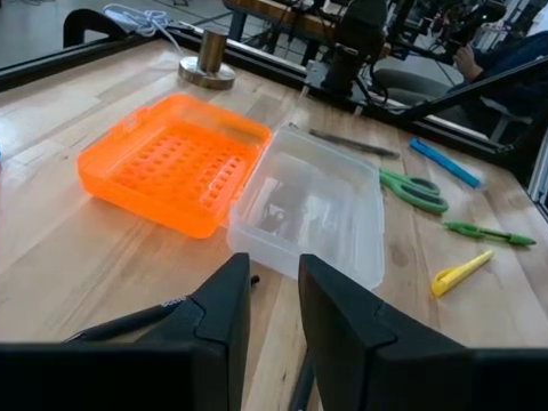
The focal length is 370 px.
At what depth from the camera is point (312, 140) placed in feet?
1.48

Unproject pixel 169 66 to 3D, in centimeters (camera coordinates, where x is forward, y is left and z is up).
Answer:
(61.4, 17.7, 23.4)

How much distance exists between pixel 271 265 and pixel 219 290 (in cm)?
21.2

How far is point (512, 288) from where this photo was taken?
40.9cm

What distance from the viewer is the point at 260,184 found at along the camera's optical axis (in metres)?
0.41

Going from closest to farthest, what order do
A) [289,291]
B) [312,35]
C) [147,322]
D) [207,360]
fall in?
[207,360] < [147,322] < [289,291] < [312,35]

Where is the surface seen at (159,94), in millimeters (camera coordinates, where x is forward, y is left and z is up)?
(516, 164, 159)

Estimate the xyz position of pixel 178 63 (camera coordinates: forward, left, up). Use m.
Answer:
(0.598, 0.157, 0.234)

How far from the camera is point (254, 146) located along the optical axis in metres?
0.46

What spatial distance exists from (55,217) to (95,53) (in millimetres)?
366

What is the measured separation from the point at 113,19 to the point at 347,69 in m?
0.41

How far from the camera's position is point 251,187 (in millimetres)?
372

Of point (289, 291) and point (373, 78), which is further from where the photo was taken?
point (373, 78)

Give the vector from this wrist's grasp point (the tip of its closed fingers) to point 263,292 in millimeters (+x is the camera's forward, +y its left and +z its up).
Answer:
(179, 11, -48)

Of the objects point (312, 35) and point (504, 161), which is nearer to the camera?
point (504, 161)

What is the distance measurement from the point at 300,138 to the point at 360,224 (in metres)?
0.12

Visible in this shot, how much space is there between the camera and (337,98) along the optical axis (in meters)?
0.71

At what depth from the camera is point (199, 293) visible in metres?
0.08

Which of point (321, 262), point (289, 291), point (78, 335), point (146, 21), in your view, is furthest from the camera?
point (146, 21)

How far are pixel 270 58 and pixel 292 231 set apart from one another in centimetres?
52.9

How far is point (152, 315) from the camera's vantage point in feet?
0.77

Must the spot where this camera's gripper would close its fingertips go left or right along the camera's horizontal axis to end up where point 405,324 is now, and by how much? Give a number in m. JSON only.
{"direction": "right", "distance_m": 0.021}

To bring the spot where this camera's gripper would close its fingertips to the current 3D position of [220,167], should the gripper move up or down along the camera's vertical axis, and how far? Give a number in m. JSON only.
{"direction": "up", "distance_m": 0.062}

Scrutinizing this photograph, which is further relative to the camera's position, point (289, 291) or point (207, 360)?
point (289, 291)

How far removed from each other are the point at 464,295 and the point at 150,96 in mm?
447

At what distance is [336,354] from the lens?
8.0 cm

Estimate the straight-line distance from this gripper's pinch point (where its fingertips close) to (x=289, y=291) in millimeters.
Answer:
196
